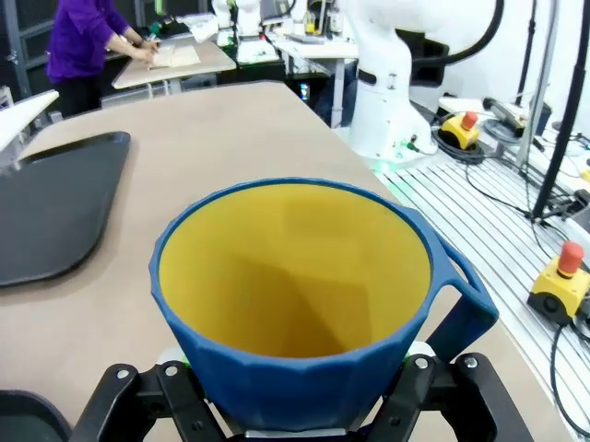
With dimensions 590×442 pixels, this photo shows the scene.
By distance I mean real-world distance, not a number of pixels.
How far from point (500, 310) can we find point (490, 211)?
25.6 cm

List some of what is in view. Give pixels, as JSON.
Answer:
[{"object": "mug", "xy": [304, 304]}]

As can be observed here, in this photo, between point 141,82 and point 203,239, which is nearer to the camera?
point 203,239

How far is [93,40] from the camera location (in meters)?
1.188

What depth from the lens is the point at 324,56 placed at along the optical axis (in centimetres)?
156.4

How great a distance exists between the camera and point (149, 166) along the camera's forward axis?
422 mm

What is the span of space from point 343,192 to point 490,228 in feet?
1.787

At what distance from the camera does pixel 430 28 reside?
1.686 feet

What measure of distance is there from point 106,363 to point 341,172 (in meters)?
0.325

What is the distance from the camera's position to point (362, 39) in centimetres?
58.5

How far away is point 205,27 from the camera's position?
9.484ft

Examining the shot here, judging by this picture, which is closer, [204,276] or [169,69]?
[204,276]

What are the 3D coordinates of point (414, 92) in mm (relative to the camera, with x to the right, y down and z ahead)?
(1222, -1367, 3051)

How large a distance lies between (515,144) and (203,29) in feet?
10.457

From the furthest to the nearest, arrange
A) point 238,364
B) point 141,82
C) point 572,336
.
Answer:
point 141,82 > point 572,336 > point 238,364

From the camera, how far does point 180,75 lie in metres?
1.355

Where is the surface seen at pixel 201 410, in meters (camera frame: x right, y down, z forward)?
(-0.025, 0.050, 0.079)

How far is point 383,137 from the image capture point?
26.46 inches
